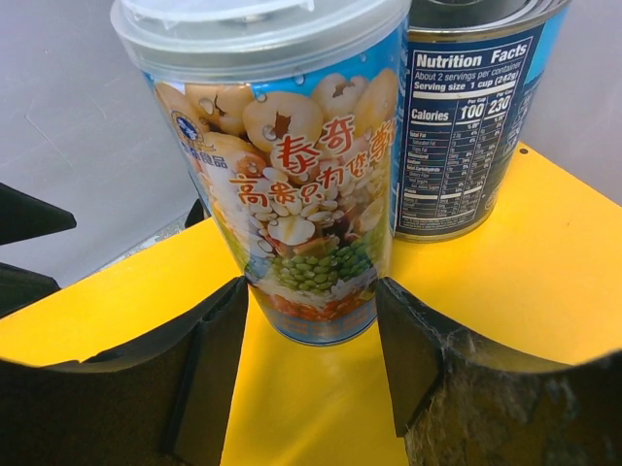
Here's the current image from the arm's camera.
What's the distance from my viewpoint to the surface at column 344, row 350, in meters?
Roughly 0.172 meters.
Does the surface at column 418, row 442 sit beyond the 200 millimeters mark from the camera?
Nope.
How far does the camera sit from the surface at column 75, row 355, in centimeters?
Roughly 18.7 centimeters.
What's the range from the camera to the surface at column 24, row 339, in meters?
Roughly 0.197 meters.
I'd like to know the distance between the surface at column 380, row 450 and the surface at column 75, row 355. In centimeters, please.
Roughly 15.2 centimeters.
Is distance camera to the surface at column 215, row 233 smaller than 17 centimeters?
Nope.
